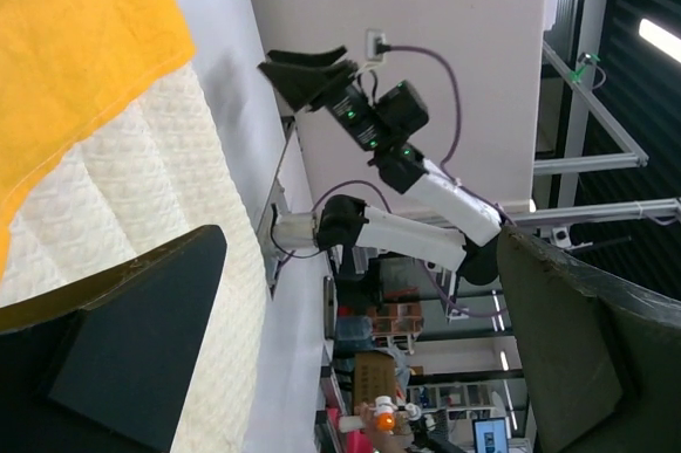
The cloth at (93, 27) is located 0.196 m from the end effector's fingertips.
